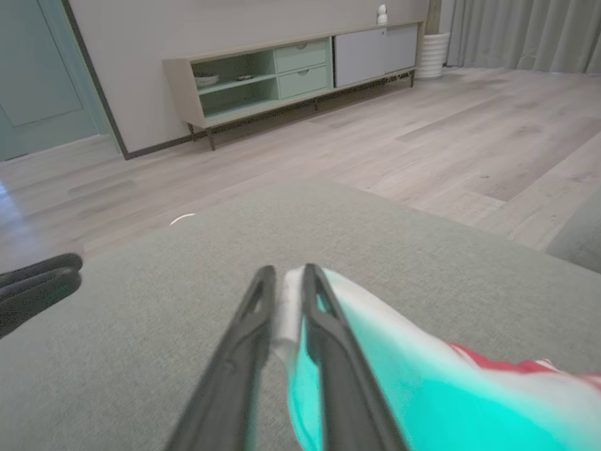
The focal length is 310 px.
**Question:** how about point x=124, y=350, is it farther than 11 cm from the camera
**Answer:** Yes

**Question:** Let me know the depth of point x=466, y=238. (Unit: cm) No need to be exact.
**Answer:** 34

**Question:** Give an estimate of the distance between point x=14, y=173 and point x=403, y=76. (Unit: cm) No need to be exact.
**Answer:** 335

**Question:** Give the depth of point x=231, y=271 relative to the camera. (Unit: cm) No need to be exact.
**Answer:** 31

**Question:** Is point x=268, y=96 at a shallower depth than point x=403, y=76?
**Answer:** Yes

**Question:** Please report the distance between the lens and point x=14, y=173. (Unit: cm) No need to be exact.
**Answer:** 207

